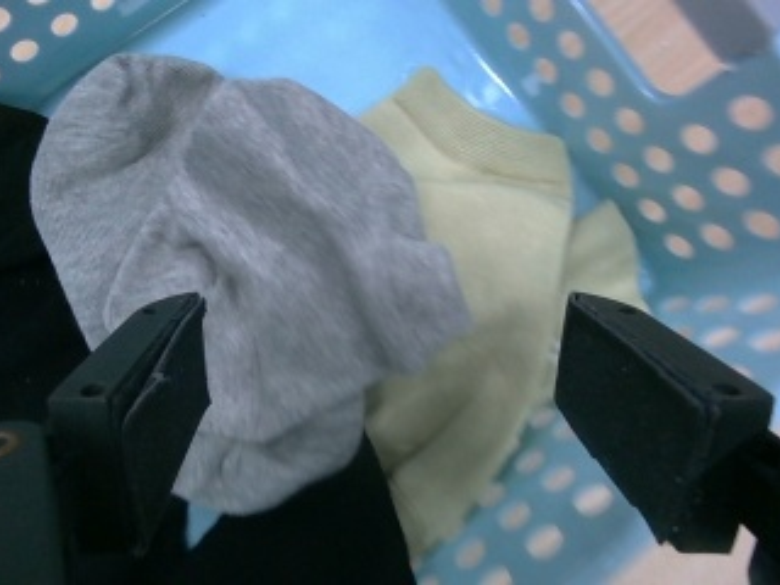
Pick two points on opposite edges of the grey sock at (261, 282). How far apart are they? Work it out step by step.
True span ≈ 13.9 cm
Edges: (129, 58), (357, 444)
Span in pixels = √((357 − 129)² + (444 − 58)²) = 448 px
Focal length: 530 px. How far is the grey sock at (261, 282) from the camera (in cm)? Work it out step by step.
Depth = focal length × true span ÷ span in pixels = 530 × 13.9 ÷ 448 = 16.4 cm
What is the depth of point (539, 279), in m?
0.170
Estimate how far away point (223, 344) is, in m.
0.157
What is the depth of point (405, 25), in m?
0.196
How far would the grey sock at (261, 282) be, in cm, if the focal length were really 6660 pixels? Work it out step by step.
Depth = focal length × true span ÷ span in pixels = 6660 × 13.9 ÷ 448 = 206.6 cm
